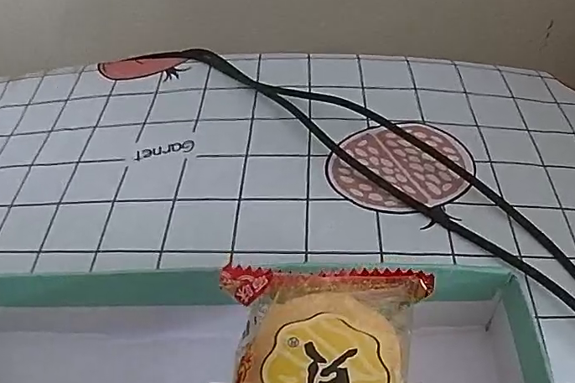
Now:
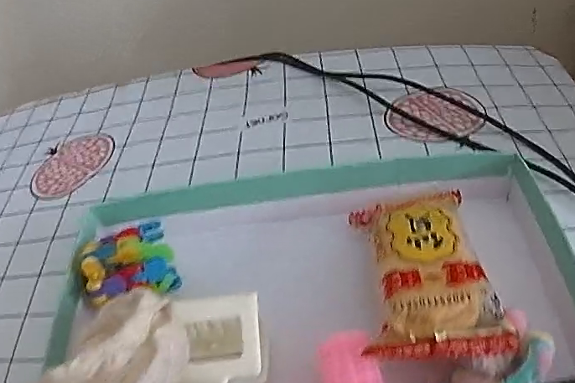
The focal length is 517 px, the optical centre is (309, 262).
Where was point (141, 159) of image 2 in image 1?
[1, 194]
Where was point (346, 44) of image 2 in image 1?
[299, 47]
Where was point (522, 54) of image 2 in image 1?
[534, 83]
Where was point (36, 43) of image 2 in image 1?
out of view
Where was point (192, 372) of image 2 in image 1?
out of view
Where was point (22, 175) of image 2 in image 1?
out of view
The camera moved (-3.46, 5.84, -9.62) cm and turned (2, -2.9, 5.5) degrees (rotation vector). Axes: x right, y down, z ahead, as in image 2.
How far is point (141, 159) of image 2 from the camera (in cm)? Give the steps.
Same point in image 1: (1, 194)
Lens distortion: too large to triangulate
Depth ≈ 33.5 cm
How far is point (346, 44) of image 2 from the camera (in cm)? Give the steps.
Same point in image 1: (299, 47)
Lens distortion: too large to triangulate
Depth ≈ 47.9 cm
